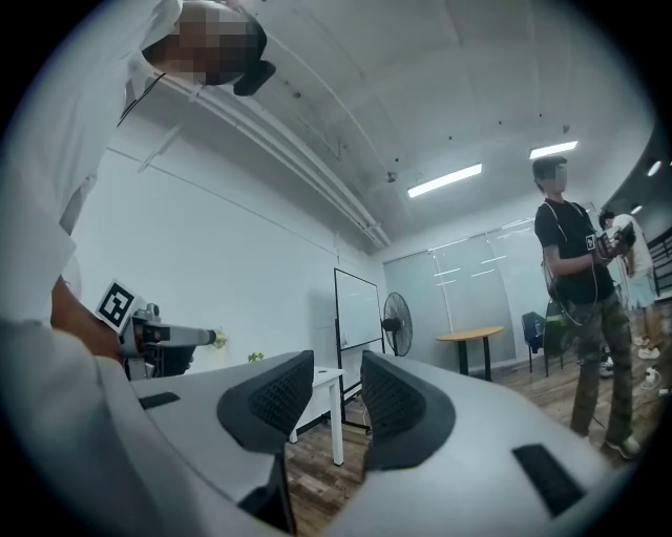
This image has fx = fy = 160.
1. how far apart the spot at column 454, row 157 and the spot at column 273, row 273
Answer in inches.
Around 145.6 inches
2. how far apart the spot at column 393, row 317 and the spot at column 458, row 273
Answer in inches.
Around 70.3 inches
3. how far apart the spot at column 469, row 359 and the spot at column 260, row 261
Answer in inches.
Around 137.0 inches
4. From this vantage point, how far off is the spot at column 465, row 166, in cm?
Around 237.8 centimeters
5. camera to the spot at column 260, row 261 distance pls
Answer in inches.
Around 53.2 inches
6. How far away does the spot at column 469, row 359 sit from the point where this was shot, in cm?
Around 202.2 centimeters
